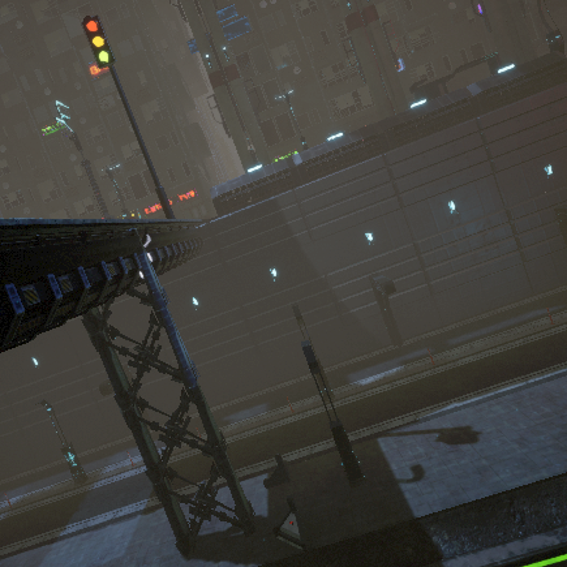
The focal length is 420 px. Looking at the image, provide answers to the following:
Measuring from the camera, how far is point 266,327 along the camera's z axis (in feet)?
92.5

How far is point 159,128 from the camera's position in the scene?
120 feet

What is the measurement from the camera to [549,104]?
88.1 ft

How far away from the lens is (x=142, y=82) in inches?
1412

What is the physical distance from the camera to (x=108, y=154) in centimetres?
3679

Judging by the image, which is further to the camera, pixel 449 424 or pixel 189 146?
pixel 189 146

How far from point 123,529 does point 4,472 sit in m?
17.1

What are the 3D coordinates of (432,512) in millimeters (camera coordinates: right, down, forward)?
(4667, 7316, 14327)

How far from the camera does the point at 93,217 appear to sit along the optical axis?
119 feet

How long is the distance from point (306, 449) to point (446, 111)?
2193cm

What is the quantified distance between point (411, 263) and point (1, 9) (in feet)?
132

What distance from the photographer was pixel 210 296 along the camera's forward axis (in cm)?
2792

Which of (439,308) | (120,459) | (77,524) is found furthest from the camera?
(439,308)

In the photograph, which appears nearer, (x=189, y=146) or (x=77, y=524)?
(x=77, y=524)

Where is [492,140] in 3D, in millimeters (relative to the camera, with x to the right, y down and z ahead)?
(12798, -8990, 26839)

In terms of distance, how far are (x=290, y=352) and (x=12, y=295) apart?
23.0 meters

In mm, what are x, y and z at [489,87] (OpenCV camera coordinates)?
(12798, -12373, 26971)

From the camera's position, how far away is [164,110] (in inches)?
1438

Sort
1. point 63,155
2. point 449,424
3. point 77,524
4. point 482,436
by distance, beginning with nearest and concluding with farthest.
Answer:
point 482,436
point 449,424
point 77,524
point 63,155

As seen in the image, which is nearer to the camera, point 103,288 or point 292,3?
point 103,288

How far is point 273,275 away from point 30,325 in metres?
20.6

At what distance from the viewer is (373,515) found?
49.2 ft

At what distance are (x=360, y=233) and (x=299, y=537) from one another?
713 inches
